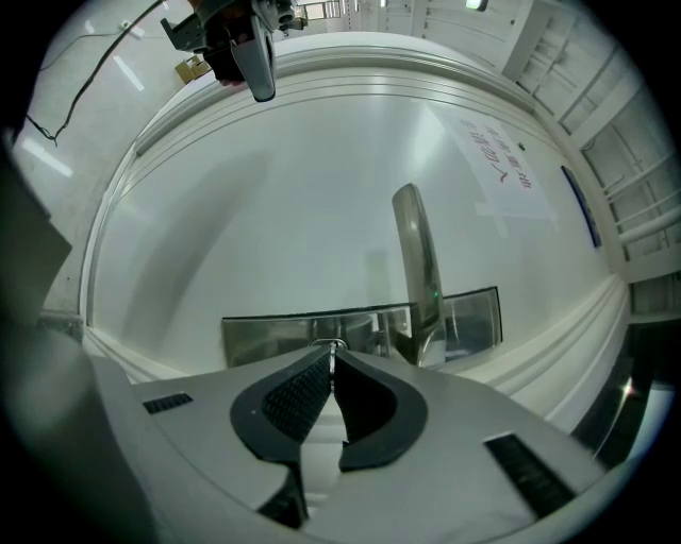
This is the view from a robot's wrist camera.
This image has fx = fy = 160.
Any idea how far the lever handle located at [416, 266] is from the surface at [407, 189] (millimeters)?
57mm

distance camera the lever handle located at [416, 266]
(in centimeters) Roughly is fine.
10cm

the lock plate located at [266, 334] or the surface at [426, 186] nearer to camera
the lock plate located at [266, 334]

